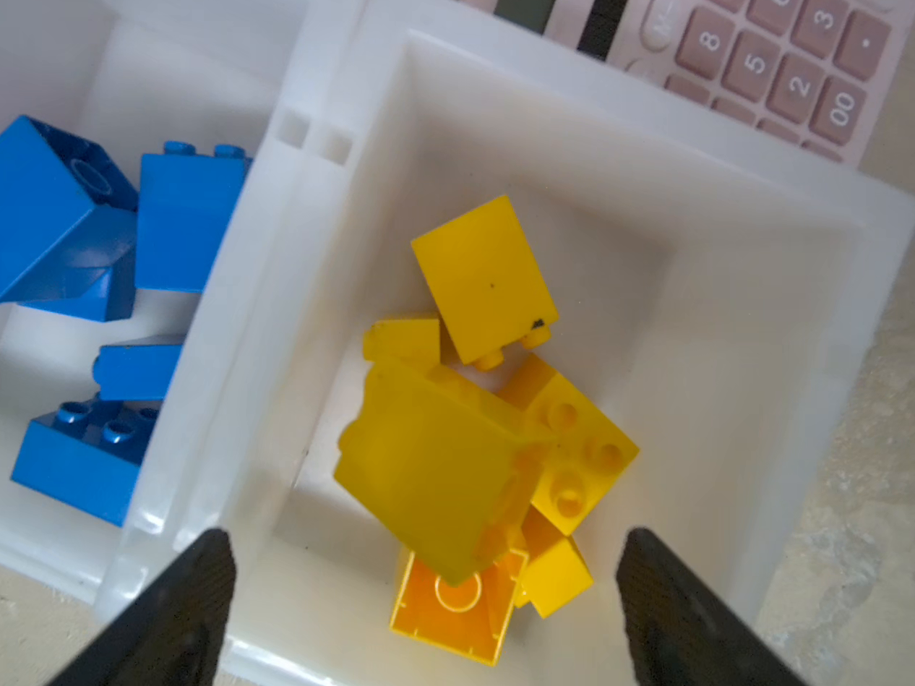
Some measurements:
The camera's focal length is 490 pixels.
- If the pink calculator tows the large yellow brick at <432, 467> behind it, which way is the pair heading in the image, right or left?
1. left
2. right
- 2
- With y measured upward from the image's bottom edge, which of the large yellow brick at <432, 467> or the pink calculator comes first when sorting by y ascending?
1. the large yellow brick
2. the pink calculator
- 1
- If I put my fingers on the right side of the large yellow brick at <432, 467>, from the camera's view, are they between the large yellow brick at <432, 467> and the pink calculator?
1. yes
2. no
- 1
